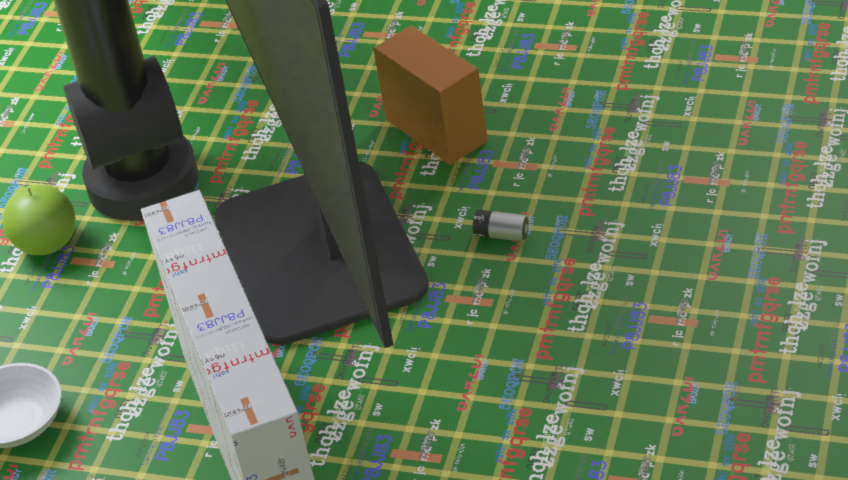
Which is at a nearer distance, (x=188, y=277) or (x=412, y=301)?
(x=188, y=277)

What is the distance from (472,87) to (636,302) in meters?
0.29

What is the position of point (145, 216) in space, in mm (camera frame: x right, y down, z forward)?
(-242, -20, 1762)

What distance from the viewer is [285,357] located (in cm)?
189.8

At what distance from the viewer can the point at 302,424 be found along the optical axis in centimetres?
183.4

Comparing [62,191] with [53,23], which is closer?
[62,191]

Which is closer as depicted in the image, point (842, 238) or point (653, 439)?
point (653, 439)

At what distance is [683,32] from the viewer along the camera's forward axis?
218.1 centimetres

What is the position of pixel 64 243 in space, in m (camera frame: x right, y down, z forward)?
(-0.360, 0.004, 2.028)

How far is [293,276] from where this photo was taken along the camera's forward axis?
6.438 feet

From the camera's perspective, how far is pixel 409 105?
207.2cm

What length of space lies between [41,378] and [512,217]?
47.3cm

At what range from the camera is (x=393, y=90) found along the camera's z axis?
208.3cm

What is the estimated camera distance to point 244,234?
2015mm

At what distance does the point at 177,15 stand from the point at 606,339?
72.7 cm

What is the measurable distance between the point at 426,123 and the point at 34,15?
21.96 inches

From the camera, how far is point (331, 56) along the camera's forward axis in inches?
58.48
